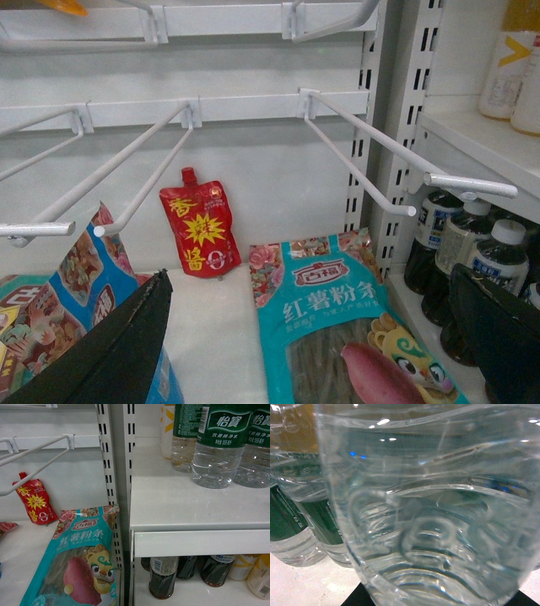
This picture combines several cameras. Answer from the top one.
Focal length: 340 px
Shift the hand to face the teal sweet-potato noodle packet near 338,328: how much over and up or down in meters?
right by 0.060, then down by 0.245
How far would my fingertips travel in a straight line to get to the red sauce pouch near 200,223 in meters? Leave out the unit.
0.426
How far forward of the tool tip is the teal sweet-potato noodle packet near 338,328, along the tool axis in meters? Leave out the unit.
0.193
